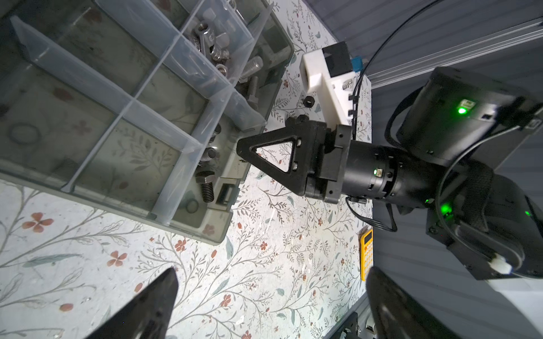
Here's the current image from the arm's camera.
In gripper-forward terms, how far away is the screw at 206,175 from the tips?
~13.5 centimetres
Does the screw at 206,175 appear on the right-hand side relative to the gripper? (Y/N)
N
